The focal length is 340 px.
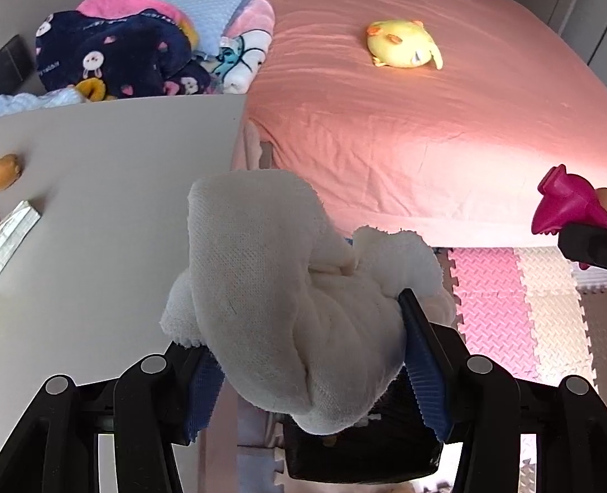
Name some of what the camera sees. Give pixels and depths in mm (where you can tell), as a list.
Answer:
- paper packet (8, 239)
- crumpled white cloth (284, 278): 83 mm
- bin (362, 446): 755 mm
- yellow plush (403, 44): 770 mm
- pink bed (429, 116): 744 mm

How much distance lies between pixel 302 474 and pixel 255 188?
0.682 m

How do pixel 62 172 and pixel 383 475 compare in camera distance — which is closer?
pixel 62 172

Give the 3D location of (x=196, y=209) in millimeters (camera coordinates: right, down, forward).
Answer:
(-27, -9, 85)

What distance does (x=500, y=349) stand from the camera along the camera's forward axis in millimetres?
919

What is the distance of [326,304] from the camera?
0.095 m

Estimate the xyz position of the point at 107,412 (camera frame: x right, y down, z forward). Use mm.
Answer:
(-47, 41, 67)

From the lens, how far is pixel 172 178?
0.852 feet

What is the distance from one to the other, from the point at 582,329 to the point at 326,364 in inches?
53.77

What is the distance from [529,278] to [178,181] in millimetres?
1214

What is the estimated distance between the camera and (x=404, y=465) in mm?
629

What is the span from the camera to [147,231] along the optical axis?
0.770ft

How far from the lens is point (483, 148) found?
2.430 ft

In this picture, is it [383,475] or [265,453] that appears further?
[265,453]

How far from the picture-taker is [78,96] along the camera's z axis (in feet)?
1.183

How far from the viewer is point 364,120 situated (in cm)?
72.5

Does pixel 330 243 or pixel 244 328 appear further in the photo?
pixel 330 243

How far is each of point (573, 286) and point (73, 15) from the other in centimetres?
168.4
